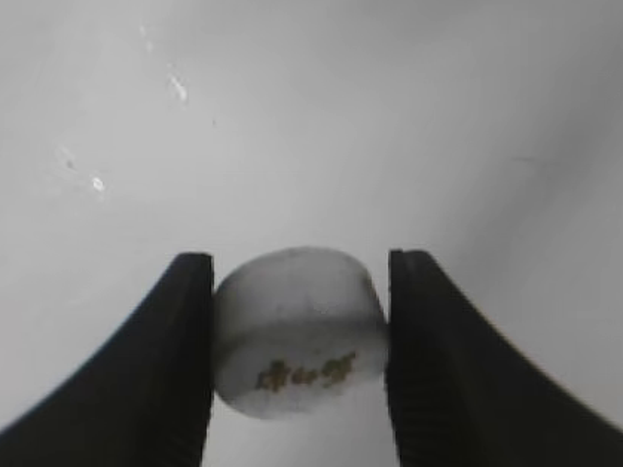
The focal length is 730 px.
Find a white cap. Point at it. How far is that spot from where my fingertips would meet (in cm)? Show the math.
Where the fingertips would meet: pixel (304, 306), depth ~ 12.1 cm
White cap: pixel (299, 316), depth ~ 10.3 cm
Ahead = object depth - fingertip depth = 10.3 - 12.1 = -1.8 cm
Right of the fingertips ~ -0.1 cm
Down from the fingertips ~ -0.2 cm
Straight-line distance = sqrt(ahead**2 + right**2 + down**2) = sqrt((-1.8)**2 + (-0.1)**2 + (-0.2)**2) = 1.8 cm
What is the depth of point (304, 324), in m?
0.103
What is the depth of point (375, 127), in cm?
22.7
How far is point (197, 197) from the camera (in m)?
0.234
